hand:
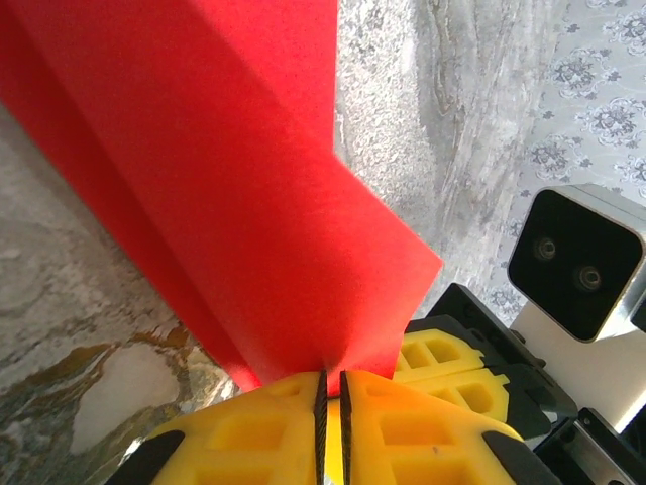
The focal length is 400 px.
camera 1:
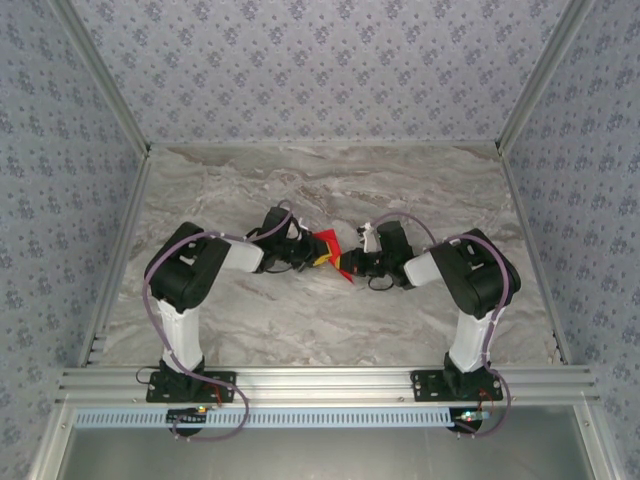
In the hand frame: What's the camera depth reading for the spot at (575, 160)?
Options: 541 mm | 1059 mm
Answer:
541 mm
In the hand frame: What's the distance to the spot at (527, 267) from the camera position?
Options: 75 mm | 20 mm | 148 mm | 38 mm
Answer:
148 mm
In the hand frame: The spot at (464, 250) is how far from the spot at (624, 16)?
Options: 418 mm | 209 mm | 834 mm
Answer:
418 mm
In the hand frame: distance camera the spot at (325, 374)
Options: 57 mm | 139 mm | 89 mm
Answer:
89 mm
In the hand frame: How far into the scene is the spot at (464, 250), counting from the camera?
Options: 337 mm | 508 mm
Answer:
337 mm
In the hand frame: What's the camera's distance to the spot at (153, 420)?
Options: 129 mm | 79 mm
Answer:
79 mm
